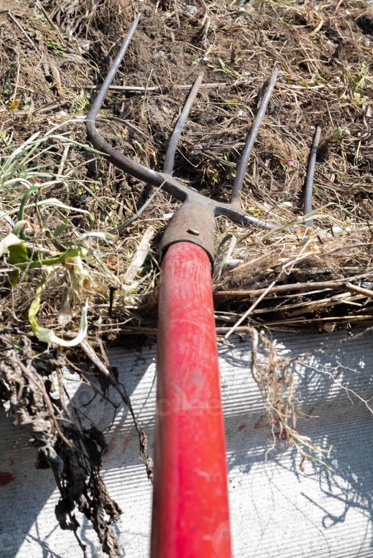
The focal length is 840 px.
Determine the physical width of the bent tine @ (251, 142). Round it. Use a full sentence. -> The physical width of the bent tine @ (251, 142) comes out to 1 cm.
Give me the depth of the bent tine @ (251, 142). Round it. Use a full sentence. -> The bent tine @ (251, 142) has a depth from the camera of 89 cm.
